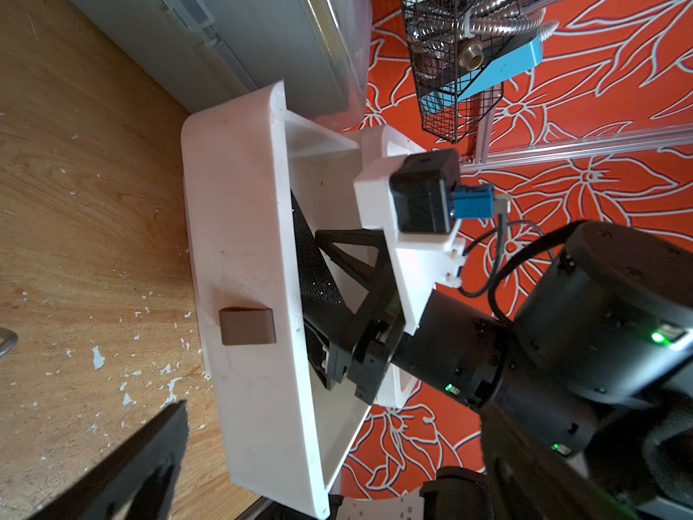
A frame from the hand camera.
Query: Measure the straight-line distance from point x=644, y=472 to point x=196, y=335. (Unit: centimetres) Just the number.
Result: 39.9
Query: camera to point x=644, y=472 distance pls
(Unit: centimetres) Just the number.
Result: 15.9
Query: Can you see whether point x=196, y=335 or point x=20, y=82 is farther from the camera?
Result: point x=196, y=335
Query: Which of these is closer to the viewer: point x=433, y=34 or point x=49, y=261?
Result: point x=49, y=261
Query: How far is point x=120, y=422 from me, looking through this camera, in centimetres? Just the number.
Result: 27.6
